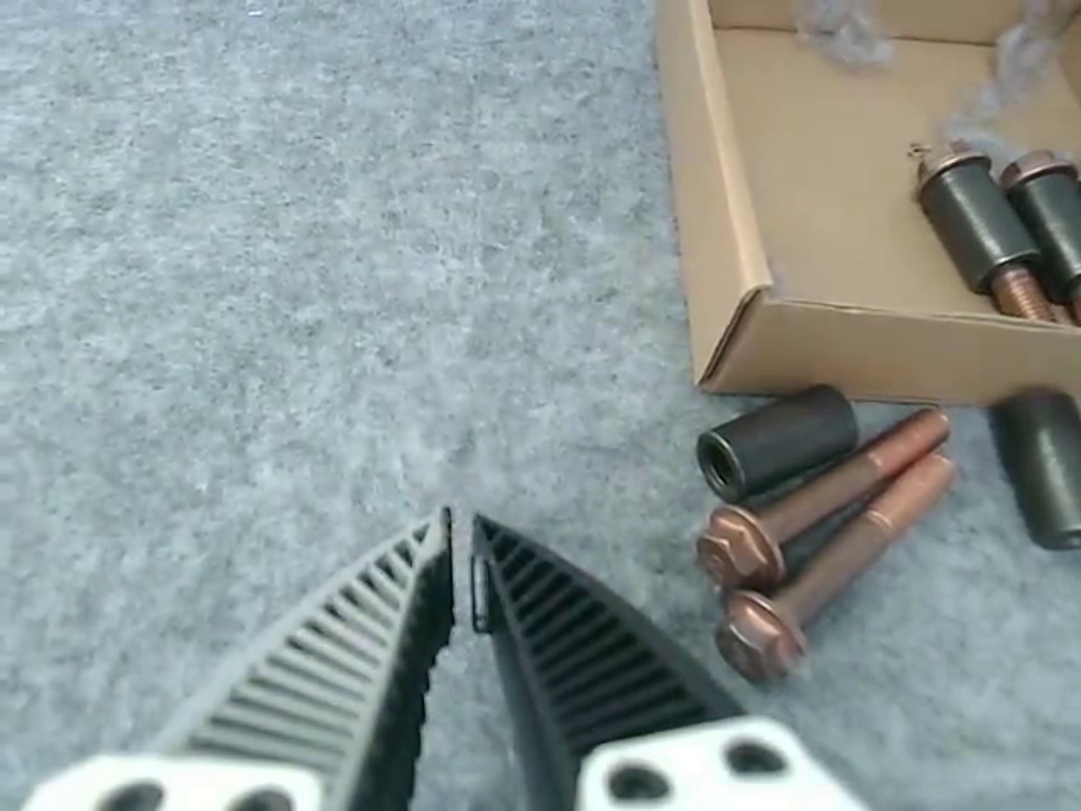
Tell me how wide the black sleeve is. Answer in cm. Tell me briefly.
In reality, the black sleeve is 1.8 cm wide.
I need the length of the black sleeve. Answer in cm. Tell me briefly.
The actual length of the black sleeve is close to 3.9 cm.
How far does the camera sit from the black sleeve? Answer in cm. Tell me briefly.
Seen from the camera, the black sleeve lies at a depth of 17.8 cm.
